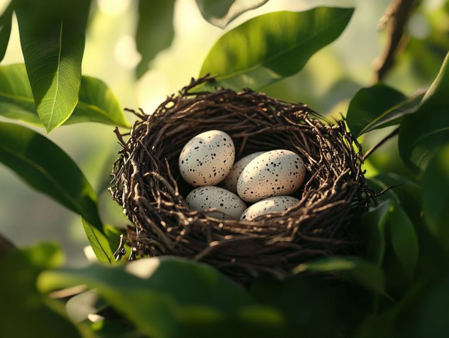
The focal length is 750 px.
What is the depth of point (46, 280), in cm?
21.4
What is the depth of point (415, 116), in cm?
29.3
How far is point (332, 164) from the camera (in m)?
0.293
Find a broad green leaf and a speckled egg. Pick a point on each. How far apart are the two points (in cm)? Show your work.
Broad green leaf: pixel (273, 47), depth ~ 32.4 cm
Speckled egg: pixel (271, 175), depth ~ 30.6 cm
Offset across the image ~ 5.5 cm
Depth offset = 32.4 - 30.6 = 1.8 cm
Straight-line distance = sqrt(offset across the image**2 + depth offset**2) = sqrt(5.5**2 + 1.8**2) = 5.8 cm
